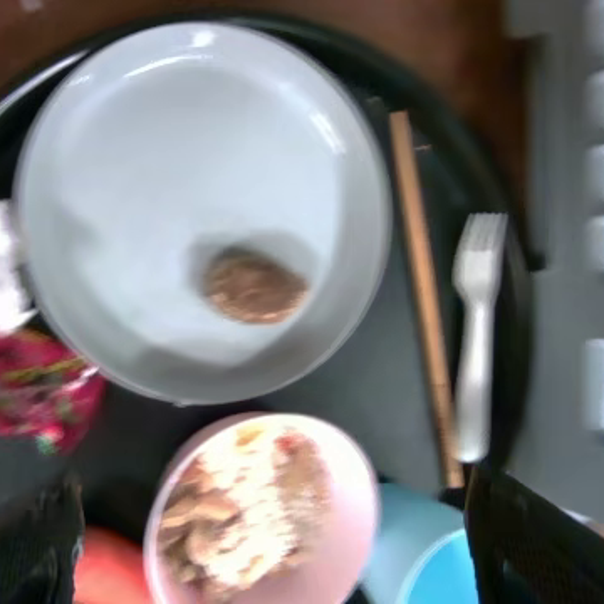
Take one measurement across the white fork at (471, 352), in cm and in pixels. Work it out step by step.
Real span ≈ 16.0 cm
Edge pixels: (463, 462), (482, 214)
Span in pixels = √((482 − 463)² + (462 − 214)²) = 249 px
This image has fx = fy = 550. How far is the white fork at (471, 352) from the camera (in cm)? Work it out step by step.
Depth = focal length × real span / span in pixels = 550 × 16.0 / 249 = 35.3 cm
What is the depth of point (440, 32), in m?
0.336
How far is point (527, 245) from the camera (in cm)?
35.0
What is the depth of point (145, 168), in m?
0.274
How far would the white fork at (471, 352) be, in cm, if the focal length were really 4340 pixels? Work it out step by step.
Depth = focal length × real span / span in pixels = 4340 × 16.0 / 249 = 278.9 cm
